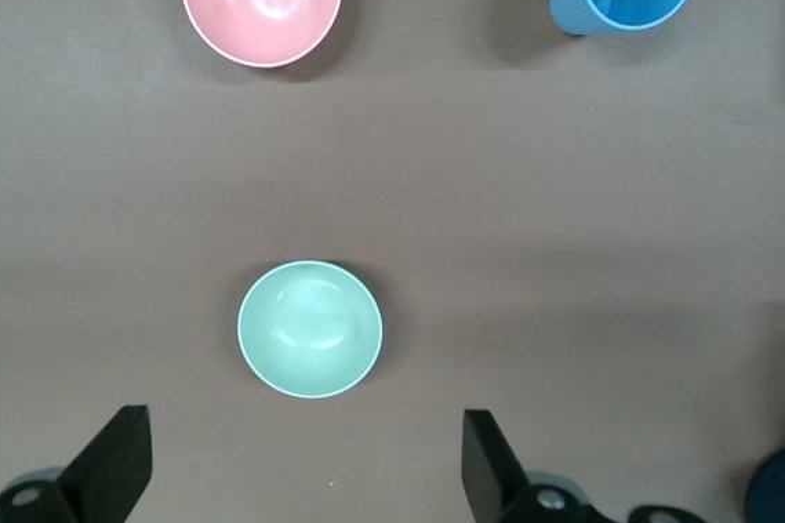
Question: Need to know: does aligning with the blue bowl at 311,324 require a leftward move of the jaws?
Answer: Yes.

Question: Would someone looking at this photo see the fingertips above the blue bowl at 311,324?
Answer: No.

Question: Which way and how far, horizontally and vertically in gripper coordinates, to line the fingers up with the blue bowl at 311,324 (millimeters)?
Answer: left by 22, down by 84

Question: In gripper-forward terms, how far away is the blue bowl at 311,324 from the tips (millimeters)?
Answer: 374

